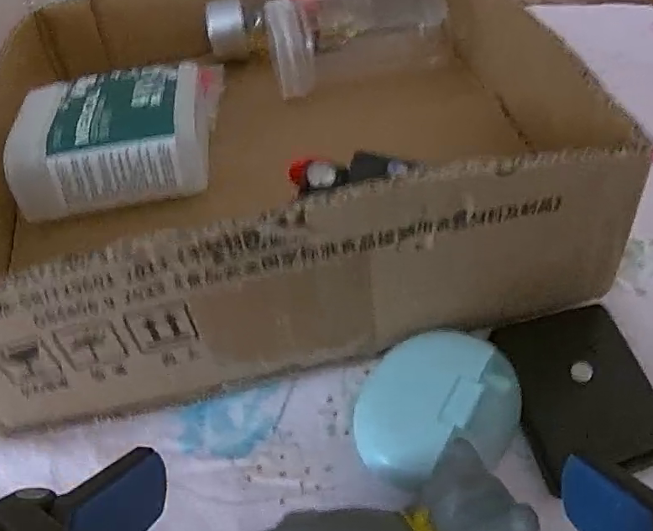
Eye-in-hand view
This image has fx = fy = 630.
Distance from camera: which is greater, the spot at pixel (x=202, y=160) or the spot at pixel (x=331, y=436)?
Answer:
spot at pixel (x=202, y=160)
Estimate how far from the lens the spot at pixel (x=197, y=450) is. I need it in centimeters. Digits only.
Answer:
20.4
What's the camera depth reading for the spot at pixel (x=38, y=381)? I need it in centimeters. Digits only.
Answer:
19.0
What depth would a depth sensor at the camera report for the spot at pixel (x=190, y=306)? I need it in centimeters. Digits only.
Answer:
18.0
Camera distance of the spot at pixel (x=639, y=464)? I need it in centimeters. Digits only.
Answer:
18.0
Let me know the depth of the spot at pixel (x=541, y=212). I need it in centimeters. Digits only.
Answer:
18.2
